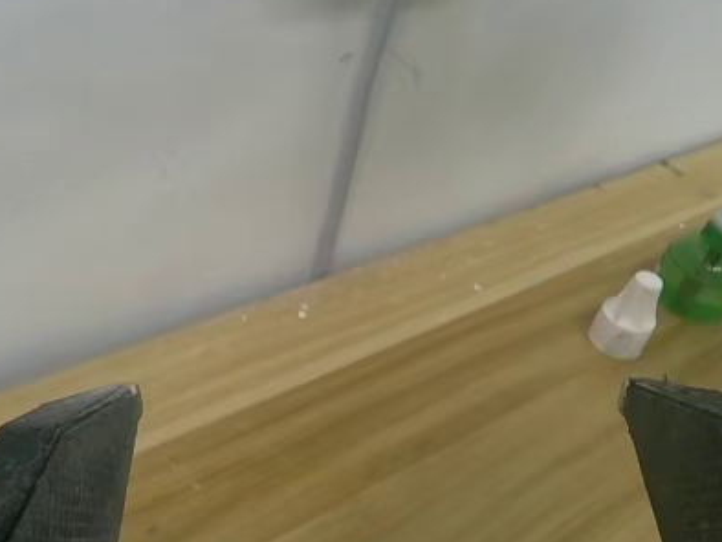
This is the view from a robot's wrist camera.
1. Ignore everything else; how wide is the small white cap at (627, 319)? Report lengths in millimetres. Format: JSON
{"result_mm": 25}
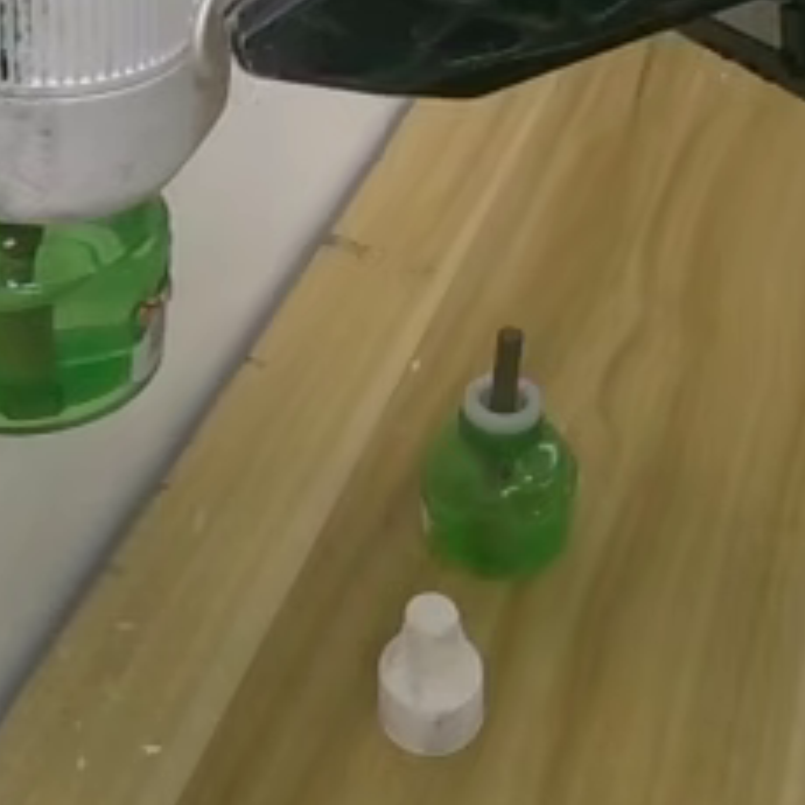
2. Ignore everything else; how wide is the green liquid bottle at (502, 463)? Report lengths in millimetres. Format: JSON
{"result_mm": 40}
